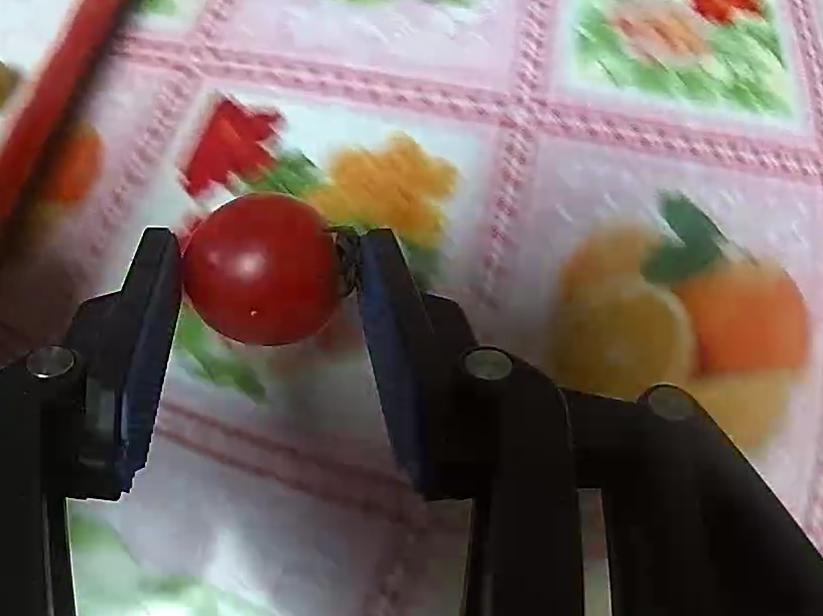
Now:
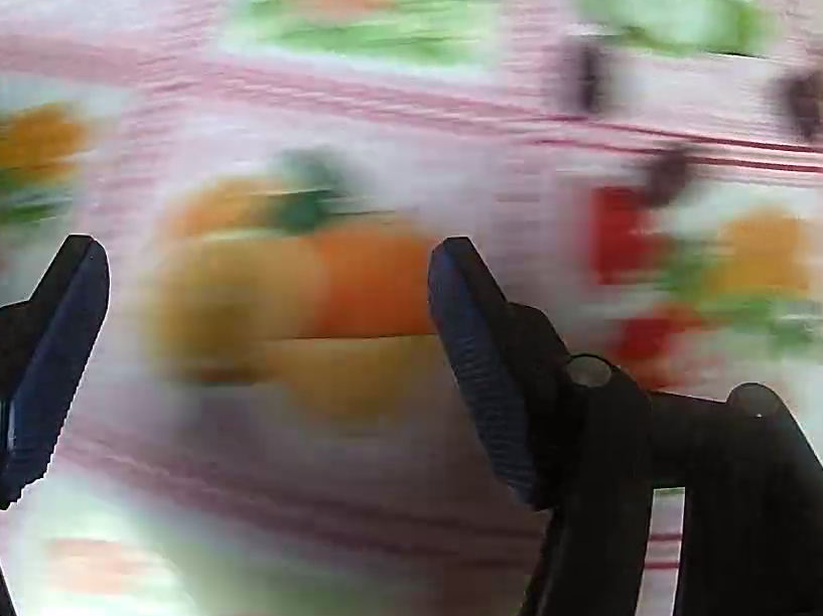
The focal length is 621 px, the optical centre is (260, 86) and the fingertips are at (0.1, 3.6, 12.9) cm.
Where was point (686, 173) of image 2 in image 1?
out of view
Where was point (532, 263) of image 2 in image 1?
out of view
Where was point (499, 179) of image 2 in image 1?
[822, 222]
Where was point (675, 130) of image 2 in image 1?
out of view
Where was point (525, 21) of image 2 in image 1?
[808, 69]
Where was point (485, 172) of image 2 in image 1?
[814, 217]
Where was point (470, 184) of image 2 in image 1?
[805, 227]
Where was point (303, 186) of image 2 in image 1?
[690, 230]
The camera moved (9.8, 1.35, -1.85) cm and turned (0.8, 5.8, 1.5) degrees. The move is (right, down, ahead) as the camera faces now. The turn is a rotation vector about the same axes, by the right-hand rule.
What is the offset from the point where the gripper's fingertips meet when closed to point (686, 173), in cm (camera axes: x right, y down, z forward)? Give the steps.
Match in image 1: out of view, so can't triangulate
Estimated depth: about 15.8 cm
Right of the camera: about 13.2 cm
Down from the camera: about 2.7 cm
From the fingertips = (right, down, depth) - fingertips = (13.2, 2.7, 15.8) - (0.1, 3.6, 12.9) = (13.1, -0.9, 2.9) cm
Between the fingers? no
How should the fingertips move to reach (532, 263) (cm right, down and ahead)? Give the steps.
Match in image 1: out of view, so can't triangulate
Estimated depth: about 15.4 cm
Right of the camera: about 7.5 cm
Down from the camera: about 4.9 cm
From the fingertips = (right, down, depth) - fingertips = (7.5, 4.9, 15.4) - (0.1, 3.6, 12.9) = (7.4, 1.3, 2.5) cm
Between the fingers? no
